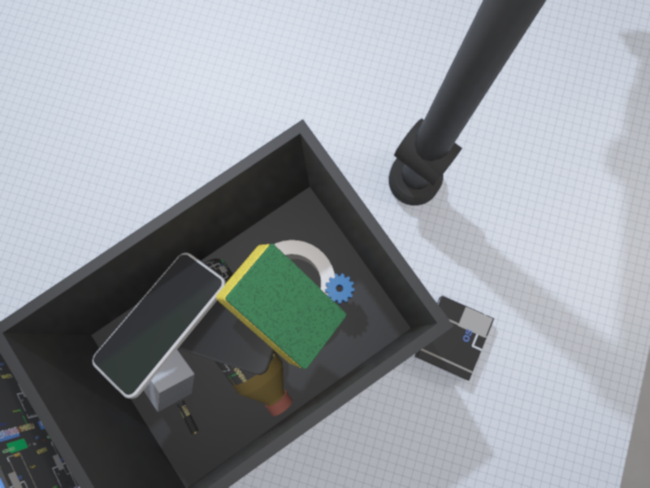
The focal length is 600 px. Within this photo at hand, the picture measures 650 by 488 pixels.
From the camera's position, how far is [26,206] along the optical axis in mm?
838

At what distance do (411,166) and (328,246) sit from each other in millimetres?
180

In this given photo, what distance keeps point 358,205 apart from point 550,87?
421mm

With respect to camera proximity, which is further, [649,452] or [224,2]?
[649,452]

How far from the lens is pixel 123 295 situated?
733mm

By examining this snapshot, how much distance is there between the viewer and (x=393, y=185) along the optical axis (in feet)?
2.621

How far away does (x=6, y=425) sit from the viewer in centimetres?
54.5

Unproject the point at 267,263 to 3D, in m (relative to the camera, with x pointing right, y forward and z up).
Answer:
(-0.056, 0.586, -0.019)

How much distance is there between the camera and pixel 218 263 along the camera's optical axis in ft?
2.502

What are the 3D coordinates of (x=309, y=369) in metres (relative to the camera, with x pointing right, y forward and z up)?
(-0.021, 0.791, -0.166)

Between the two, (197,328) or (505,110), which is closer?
(197,328)

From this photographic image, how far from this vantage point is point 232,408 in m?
0.785

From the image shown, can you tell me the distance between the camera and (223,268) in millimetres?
764

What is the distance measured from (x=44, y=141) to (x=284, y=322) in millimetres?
499

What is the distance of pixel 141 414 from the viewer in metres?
0.786

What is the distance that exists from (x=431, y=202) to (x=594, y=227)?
0.225 meters

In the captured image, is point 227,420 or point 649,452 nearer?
point 227,420

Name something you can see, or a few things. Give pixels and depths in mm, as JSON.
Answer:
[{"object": "phone", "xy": [158, 325], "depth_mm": 628}, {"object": "battery", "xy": [187, 417], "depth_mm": 774}, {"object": "gear", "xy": [340, 282], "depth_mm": 744}, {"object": "box", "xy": [459, 340], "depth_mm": 769}]
